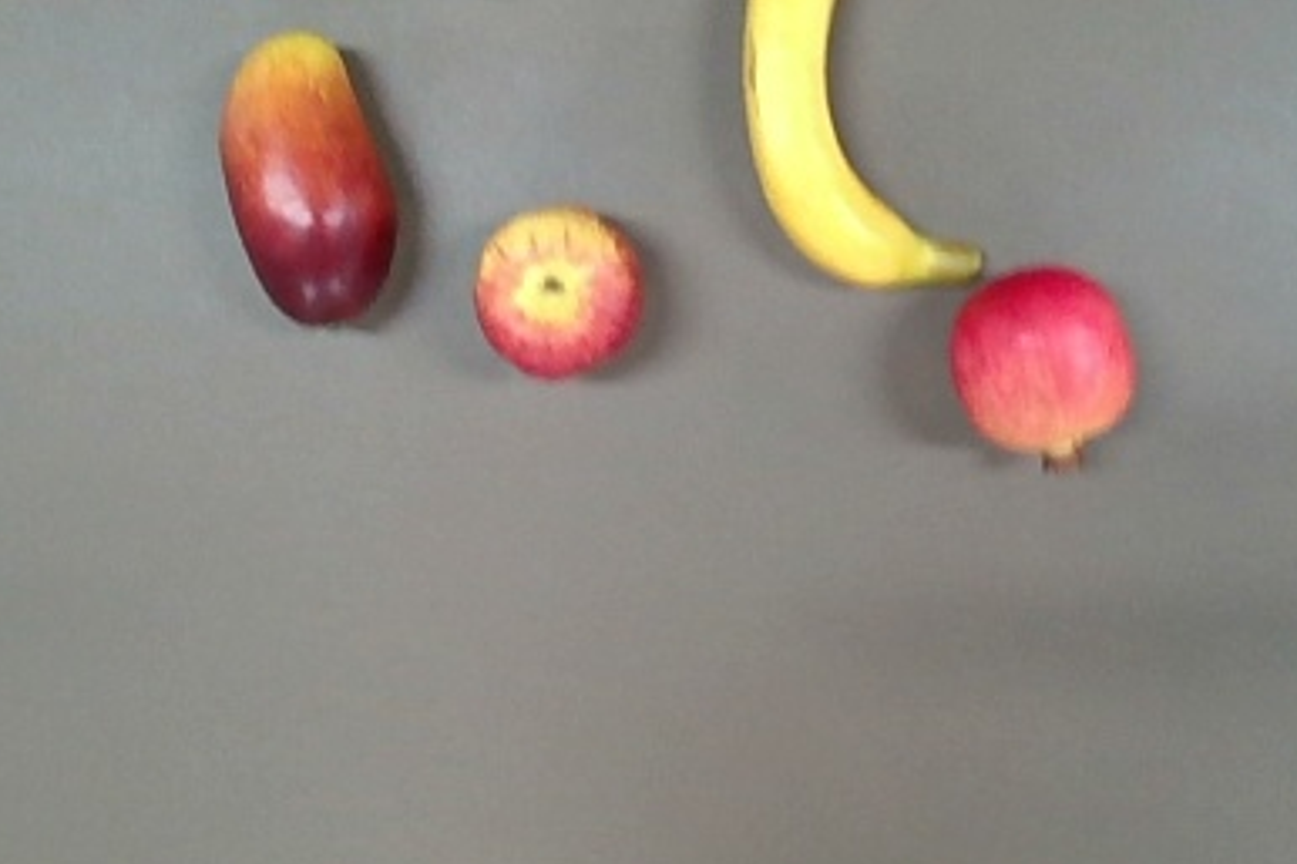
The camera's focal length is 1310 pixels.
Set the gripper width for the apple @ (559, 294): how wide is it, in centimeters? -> Looks like 6.8 centimeters.
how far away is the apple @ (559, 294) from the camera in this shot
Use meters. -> I'd say 0.529 meters.
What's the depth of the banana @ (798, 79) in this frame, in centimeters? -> 53.7 centimeters.
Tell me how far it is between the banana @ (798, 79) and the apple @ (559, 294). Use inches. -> The distance is about 5.2 inches.
